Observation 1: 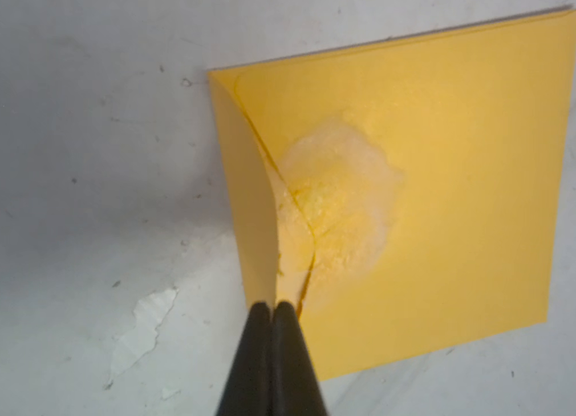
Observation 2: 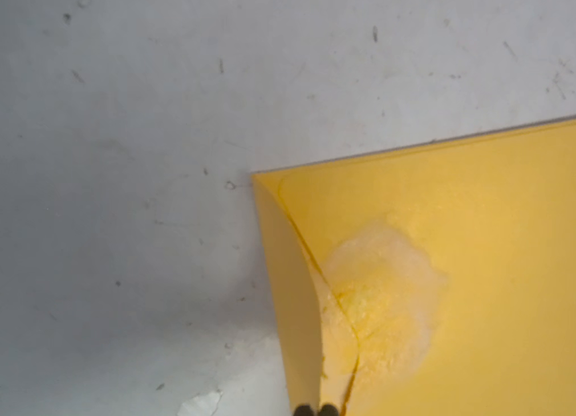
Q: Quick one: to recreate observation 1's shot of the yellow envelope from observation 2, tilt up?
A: no
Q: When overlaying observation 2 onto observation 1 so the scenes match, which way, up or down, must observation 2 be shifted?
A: up
